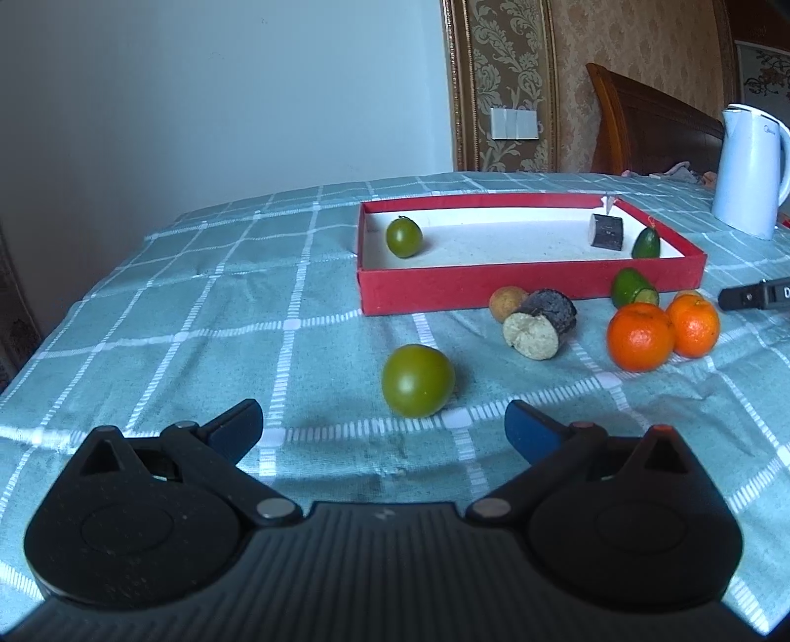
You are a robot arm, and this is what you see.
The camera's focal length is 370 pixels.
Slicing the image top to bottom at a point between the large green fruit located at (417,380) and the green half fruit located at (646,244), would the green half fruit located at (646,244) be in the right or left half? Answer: Right.
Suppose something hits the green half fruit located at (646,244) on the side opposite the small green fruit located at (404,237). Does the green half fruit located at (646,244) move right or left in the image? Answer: Left.
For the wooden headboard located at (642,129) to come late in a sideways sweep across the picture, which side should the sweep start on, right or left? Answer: Left.
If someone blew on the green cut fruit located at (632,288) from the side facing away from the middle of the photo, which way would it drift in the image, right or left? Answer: Left.
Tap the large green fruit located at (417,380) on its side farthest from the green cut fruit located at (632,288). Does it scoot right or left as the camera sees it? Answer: Right.
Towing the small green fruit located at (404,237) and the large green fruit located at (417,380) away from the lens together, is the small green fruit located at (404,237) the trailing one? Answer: No.
